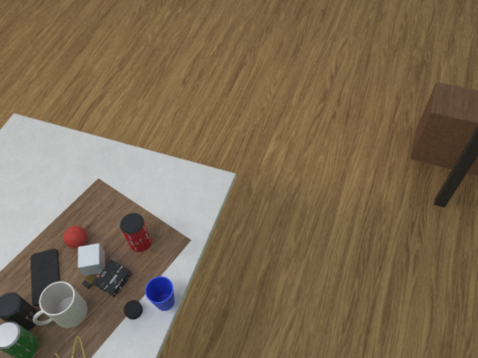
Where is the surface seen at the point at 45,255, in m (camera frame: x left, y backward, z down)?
(0.562, -1.355, 0.222)

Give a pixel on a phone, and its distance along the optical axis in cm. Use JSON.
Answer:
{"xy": [43, 272], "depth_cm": 132.5}

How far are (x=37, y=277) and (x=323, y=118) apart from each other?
1664mm

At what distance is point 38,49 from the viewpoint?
2.884 m

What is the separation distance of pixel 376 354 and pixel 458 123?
103.7 centimetres

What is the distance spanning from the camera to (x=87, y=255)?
1295 millimetres

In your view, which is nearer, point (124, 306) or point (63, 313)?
point (63, 313)

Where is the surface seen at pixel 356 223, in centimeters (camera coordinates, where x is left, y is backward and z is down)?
(-53.5, -212.8, 20.2)

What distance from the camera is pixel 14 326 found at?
3.697ft

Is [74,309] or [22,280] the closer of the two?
[74,309]

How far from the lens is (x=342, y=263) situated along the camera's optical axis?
2021 millimetres

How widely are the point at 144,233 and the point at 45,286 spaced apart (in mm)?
315

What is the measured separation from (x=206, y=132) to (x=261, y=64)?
0.590 metres

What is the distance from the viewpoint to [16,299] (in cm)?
116.4

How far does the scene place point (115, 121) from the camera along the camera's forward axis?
8.302 ft

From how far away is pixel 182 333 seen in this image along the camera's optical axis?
6.164ft

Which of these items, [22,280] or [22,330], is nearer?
[22,330]

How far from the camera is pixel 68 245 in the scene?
1.341 m

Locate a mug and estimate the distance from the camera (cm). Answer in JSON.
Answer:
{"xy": [60, 302], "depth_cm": 127.7}
